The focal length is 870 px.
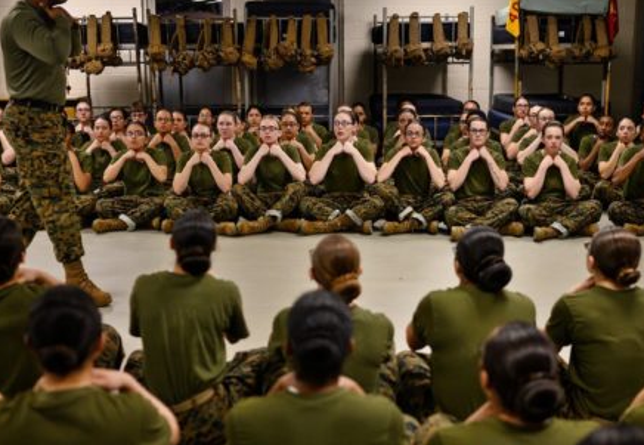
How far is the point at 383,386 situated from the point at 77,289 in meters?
1.32

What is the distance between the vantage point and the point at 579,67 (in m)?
12.5

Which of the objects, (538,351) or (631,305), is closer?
(538,351)

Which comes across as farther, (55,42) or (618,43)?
(618,43)

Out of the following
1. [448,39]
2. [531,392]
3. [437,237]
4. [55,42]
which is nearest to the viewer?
[531,392]

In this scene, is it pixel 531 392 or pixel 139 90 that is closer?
pixel 531 392

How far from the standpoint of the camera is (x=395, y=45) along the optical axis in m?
10.9

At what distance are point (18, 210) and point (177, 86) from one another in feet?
25.7

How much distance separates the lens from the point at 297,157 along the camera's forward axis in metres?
7.50

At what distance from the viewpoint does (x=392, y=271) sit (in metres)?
5.99

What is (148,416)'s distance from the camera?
2101 millimetres

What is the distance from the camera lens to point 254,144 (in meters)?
7.97

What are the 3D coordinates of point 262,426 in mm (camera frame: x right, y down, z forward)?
(-148, 505, 2124)

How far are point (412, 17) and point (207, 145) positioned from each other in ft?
15.0

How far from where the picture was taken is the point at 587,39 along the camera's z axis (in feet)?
34.2

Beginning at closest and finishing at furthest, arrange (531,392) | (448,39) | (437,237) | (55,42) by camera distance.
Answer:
(531,392), (55,42), (437,237), (448,39)

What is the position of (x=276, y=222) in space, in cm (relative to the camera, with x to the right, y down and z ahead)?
(-38, 0, 731)

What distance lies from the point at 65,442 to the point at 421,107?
9.26m

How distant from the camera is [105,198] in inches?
299

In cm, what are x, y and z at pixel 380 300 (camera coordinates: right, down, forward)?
(36, 48, 529)

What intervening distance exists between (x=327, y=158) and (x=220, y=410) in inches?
163

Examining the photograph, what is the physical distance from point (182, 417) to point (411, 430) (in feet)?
2.96

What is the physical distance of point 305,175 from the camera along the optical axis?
7.31 metres
